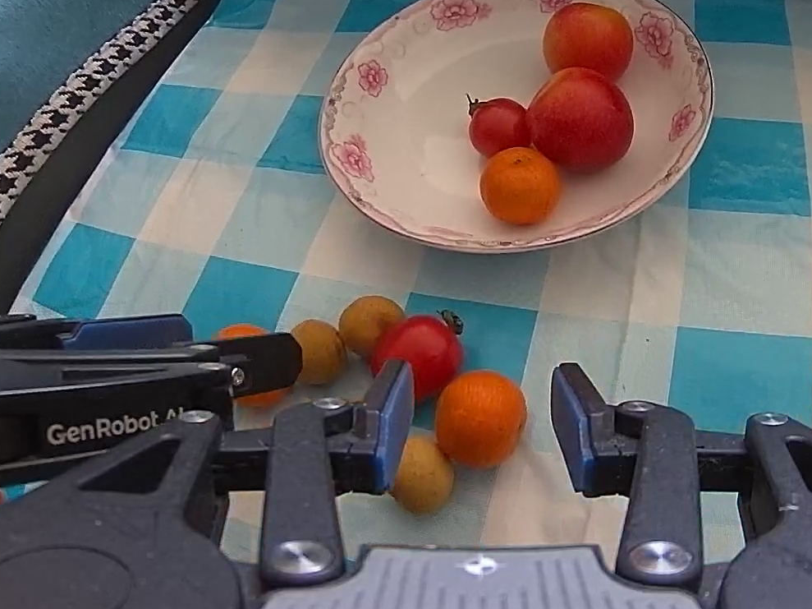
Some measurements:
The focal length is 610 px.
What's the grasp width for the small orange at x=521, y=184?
3.3 cm

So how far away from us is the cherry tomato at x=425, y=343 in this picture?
22.0 cm

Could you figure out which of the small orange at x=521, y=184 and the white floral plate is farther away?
the white floral plate

